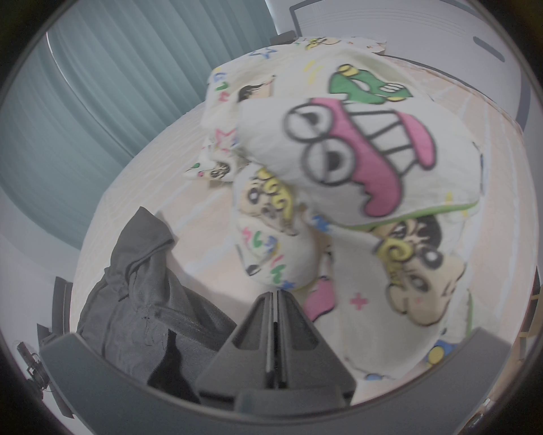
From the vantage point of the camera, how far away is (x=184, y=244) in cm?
15.9

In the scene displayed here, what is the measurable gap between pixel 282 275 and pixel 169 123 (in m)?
1.49

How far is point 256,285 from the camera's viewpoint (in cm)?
11.1

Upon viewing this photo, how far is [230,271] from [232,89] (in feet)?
0.49

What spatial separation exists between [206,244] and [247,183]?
0.324 feet

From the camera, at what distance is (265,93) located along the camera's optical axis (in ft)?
0.26

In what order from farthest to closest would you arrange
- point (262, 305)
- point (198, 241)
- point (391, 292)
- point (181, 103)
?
point (181, 103)
point (198, 241)
point (262, 305)
point (391, 292)

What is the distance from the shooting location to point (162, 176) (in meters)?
0.29

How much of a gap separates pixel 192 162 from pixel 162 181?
9.3cm

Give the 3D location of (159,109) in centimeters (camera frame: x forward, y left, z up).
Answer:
(82.9, 90.3, 87.9)

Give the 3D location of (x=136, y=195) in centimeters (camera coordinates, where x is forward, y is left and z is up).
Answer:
(31.0, 36.8, 6.3)

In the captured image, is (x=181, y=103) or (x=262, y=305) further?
(x=181, y=103)

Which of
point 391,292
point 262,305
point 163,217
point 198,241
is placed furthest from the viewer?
point 163,217

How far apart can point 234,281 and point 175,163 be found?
32.0 cm

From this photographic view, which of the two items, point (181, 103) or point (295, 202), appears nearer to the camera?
point (295, 202)

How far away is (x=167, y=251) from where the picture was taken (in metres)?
0.16

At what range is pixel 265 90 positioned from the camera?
80 millimetres

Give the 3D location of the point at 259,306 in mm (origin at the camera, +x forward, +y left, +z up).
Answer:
(72, 6, -48)

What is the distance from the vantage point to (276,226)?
76 mm

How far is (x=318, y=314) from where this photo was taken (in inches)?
2.43

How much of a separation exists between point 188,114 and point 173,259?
2.907 feet

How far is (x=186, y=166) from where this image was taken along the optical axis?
261mm

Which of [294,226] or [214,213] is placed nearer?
[294,226]
